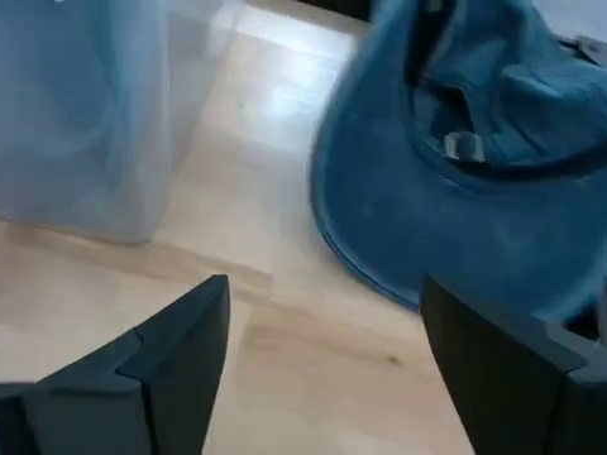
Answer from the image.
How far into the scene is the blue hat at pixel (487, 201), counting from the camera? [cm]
22.3 cm
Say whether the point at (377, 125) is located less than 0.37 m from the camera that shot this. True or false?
True
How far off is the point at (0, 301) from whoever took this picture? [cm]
17.5 cm
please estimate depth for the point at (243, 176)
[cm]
22.4 cm
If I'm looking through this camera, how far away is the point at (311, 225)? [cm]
21.6 cm
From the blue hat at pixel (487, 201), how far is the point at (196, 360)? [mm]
192 mm
